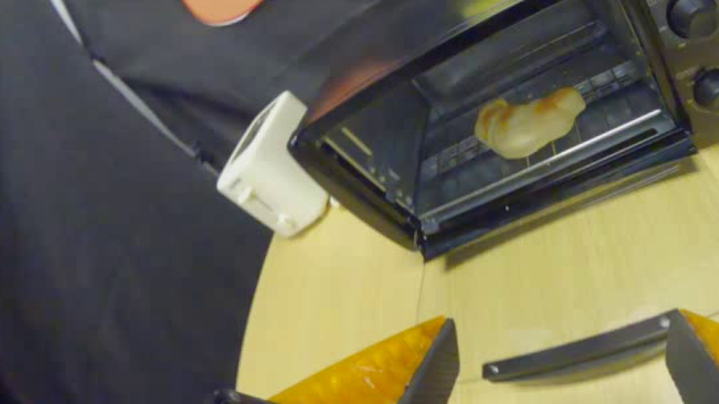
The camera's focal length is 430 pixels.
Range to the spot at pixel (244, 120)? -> The spot at pixel (244, 120) sits about 0.877m away.
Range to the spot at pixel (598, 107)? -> The spot at pixel (598, 107) sits about 0.315m away.
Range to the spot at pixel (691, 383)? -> The spot at pixel (691, 383) sits about 0.085m away.
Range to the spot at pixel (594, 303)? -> The spot at pixel (594, 303) sits about 0.263m away.
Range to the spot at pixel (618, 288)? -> The spot at pixel (618, 288) sits about 0.254m away.
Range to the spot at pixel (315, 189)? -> The spot at pixel (315, 189) sits about 0.680m away.
